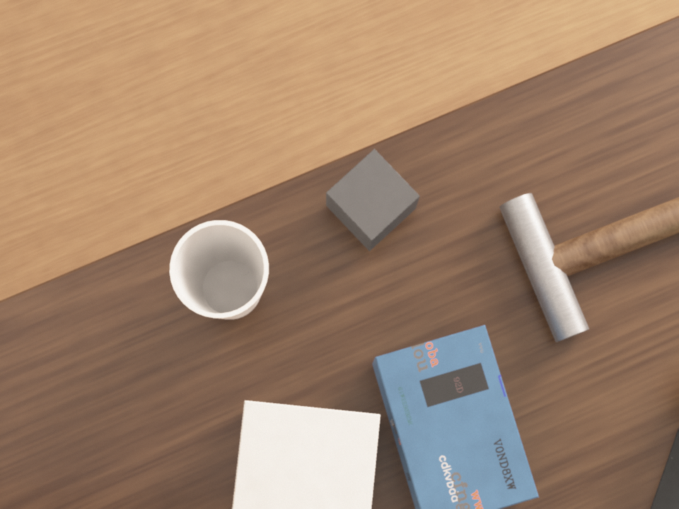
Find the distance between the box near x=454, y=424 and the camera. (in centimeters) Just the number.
89.8

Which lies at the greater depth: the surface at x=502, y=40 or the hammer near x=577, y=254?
surface at x=502, y=40

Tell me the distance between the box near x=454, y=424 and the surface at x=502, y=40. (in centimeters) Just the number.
99.7

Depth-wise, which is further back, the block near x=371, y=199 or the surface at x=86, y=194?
surface at x=86, y=194

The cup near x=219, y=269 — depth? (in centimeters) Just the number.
97.4

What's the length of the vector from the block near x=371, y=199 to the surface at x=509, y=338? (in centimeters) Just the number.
15.0

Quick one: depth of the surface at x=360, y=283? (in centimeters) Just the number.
97.7

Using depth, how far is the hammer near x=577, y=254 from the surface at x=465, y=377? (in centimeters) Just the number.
13.4

